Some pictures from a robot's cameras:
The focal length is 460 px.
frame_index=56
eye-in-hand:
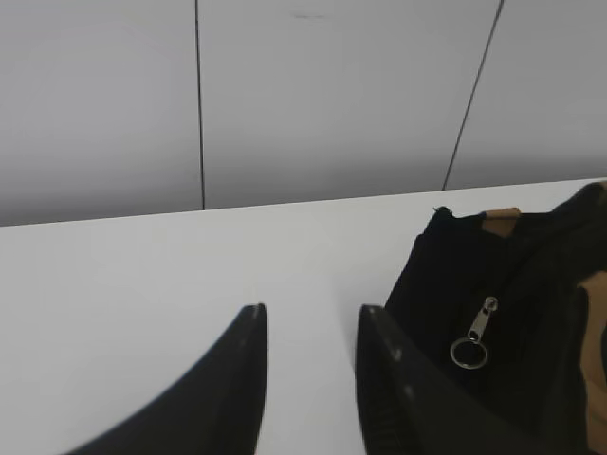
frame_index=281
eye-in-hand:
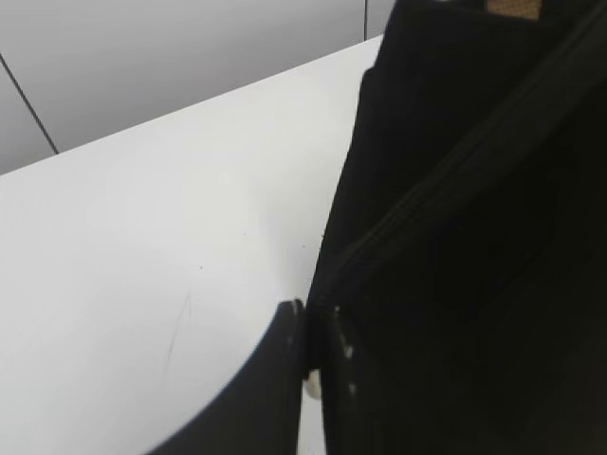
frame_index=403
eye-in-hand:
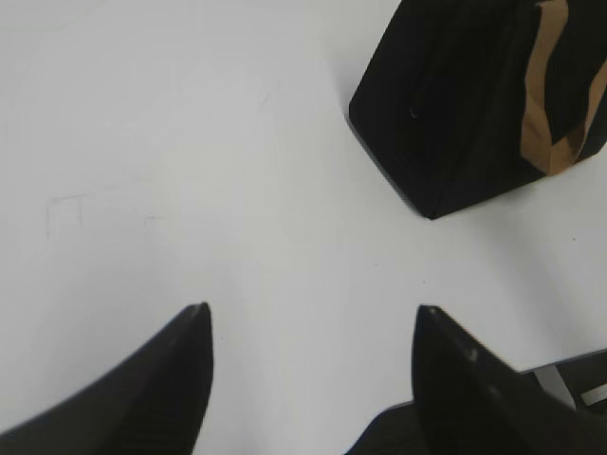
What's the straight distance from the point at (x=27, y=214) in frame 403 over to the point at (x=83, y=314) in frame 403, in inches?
It comes to 4.1 in.
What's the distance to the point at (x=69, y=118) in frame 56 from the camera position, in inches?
Looks like 22.0 in.
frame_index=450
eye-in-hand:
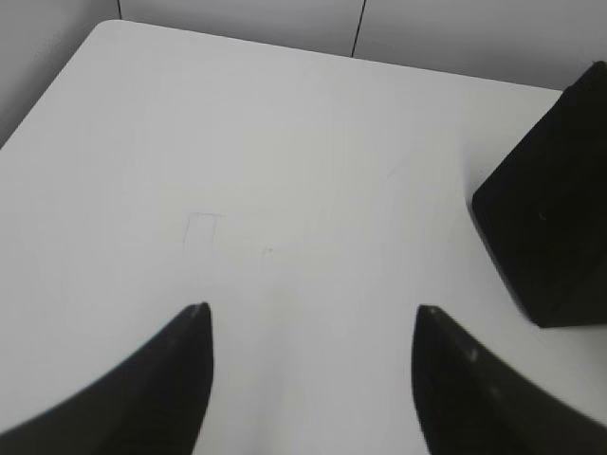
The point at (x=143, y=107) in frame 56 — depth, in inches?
Roughly 22.6 in from the viewpoint.
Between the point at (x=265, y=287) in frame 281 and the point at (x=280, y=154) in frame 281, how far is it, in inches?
approx 5.3 in
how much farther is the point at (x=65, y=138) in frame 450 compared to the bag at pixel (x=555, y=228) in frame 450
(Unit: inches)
That's about 3.9 in.
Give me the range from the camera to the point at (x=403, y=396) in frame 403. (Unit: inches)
Approximately 13.1 in.
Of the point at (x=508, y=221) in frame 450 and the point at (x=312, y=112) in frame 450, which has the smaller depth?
The point at (x=508, y=221) in frame 450 is nearer the lens.
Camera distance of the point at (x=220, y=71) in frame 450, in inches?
I'd estimate 24.0 in.
